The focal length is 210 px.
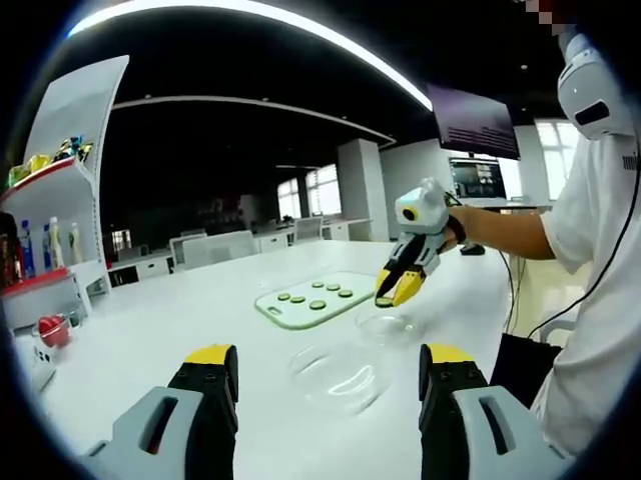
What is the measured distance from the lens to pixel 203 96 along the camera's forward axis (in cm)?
189.8

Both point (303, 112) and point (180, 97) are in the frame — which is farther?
point (303, 112)

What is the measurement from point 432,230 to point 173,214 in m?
4.057

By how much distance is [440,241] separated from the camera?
293mm

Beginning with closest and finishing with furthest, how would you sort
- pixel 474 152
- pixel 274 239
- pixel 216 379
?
pixel 216 379 → pixel 474 152 → pixel 274 239

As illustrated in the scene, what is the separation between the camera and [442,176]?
4175 millimetres

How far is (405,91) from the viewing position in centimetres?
216.5

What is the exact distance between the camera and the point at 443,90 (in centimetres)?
70.6

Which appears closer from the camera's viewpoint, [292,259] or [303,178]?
[292,259]

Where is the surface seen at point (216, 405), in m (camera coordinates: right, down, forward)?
(-0.039, 0.057, 0.051)

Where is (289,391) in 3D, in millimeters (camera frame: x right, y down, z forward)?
(-40, 161, 188)

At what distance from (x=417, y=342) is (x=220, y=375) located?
25.6cm

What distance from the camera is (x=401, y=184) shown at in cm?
500.8

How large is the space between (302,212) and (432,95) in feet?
15.732

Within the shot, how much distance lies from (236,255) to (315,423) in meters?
1.162

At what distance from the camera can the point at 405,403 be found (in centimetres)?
15.0

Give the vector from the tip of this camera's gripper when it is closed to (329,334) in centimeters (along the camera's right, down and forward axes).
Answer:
(0.6, 8.9, 18.0)

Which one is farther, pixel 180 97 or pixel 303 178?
pixel 303 178

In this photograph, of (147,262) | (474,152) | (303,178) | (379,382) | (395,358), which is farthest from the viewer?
(303,178)

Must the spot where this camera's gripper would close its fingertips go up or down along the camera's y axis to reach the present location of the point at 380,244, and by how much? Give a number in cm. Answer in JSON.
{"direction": "up", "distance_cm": 4.7}

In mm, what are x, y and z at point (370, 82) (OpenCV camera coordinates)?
(670, -2501, 2532)

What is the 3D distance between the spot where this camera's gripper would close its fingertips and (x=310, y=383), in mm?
132

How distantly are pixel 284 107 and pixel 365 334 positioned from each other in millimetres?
3276

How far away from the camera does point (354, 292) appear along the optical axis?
451mm

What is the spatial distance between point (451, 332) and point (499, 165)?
1.100 meters

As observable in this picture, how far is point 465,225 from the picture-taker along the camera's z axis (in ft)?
1.031

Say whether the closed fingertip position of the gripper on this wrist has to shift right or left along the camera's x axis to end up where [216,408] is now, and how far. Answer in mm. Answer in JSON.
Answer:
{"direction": "left", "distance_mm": 36}
